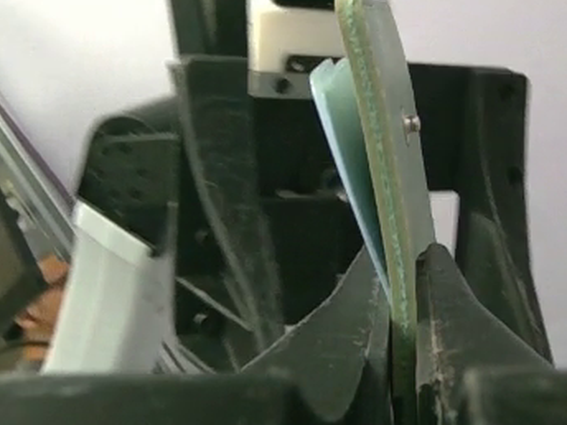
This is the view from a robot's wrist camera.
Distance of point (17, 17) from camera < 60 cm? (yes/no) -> no
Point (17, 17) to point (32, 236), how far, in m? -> ~0.225 m
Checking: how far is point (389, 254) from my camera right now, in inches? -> ~4.5 in
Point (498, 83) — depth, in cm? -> ~25.3 cm
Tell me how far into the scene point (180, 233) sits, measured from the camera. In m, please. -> ~0.247 m
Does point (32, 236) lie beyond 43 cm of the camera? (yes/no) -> yes
